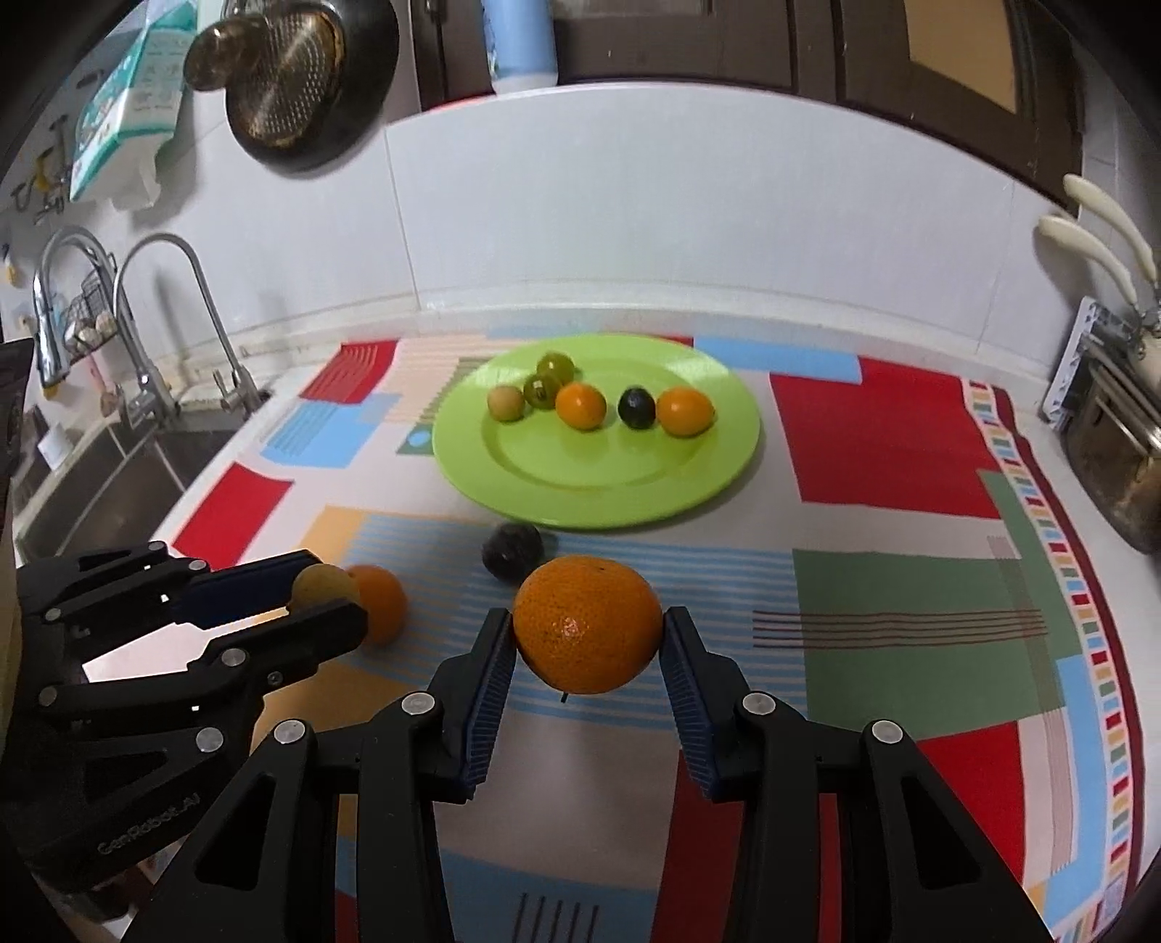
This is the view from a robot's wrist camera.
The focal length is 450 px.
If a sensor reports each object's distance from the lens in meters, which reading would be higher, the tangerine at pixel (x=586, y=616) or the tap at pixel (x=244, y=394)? The tap
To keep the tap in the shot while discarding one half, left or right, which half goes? Right
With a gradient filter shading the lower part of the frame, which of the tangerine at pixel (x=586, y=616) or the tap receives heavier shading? The tangerine
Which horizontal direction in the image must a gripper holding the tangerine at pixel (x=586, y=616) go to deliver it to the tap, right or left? Left
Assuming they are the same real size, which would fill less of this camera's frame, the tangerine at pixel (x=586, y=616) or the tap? The tap
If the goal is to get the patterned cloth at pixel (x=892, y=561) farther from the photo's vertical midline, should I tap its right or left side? Left
